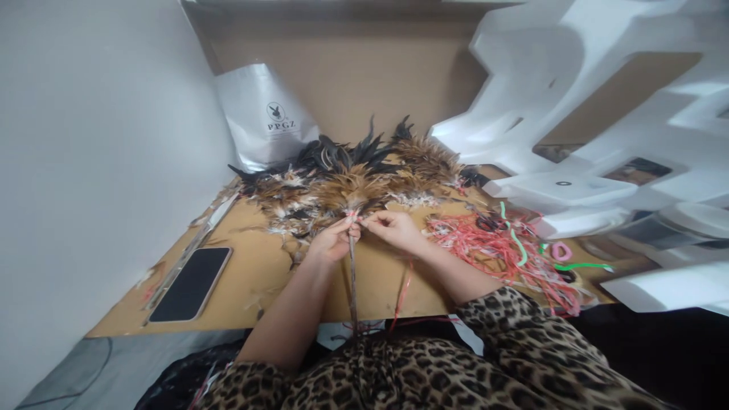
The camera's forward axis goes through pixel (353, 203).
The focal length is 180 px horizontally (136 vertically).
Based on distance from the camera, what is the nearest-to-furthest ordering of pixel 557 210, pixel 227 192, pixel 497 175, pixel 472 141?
1. pixel 557 210
2. pixel 227 192
3. pixel 497 175
4. pixel 472 141

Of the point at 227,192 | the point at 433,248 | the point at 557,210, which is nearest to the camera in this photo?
the point at 433,248

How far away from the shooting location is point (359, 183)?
328 millimetres

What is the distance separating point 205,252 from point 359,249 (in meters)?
0.36

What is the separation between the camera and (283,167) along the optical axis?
0.60m

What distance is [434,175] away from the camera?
57.8 centimetres

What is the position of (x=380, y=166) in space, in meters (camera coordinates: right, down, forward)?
(0.052, -0.097, 0.352)

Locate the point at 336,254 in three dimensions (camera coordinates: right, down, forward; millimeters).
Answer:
(-29, 116, 307)

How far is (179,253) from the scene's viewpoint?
0.40 m

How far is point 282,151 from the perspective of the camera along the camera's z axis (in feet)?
1.91

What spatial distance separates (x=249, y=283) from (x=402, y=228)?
0.33 metres

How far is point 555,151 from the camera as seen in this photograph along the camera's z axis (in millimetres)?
600

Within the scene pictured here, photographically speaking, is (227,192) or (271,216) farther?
(227,192)

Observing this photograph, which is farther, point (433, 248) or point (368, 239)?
point (368, 239)

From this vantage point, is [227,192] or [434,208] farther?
[227,192]

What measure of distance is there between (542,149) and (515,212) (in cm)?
40.2

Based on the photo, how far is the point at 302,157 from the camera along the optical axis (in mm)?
585

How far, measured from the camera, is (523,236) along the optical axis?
0.42m

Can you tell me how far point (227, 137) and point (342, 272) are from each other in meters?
0.59

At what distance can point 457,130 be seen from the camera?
0.73m

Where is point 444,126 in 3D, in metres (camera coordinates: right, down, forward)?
(0.382, -0.429, 0.752)

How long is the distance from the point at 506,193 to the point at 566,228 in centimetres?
15.2

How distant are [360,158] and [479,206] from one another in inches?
15.25
